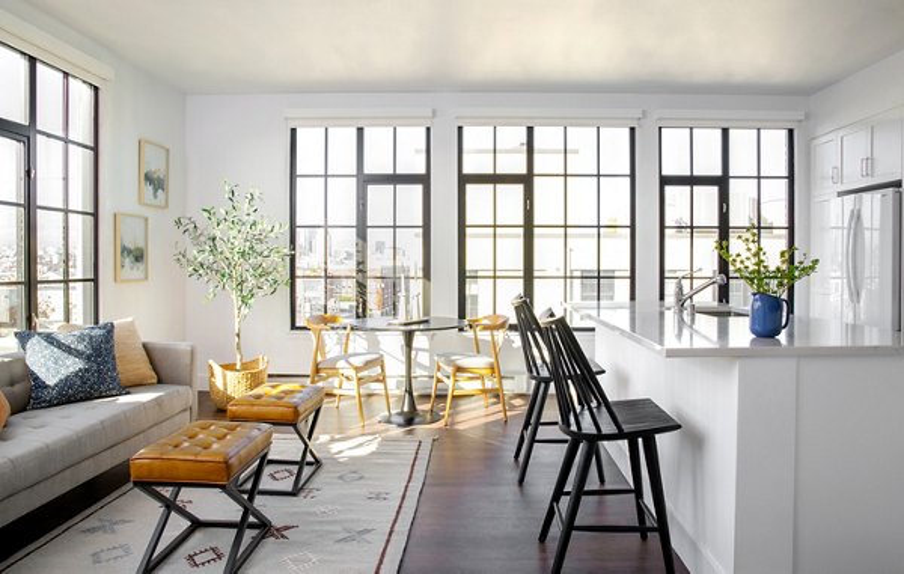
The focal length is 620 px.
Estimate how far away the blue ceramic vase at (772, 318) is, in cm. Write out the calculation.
Endpoints: (769, 294), (769, 338)
Physical span ≈ 16.7 cm
Span in the image = 338 - 294 = 44 px
Distance = focal length · physical span / span in the image = 620 · 16.7 / 44 = 235.3 cm
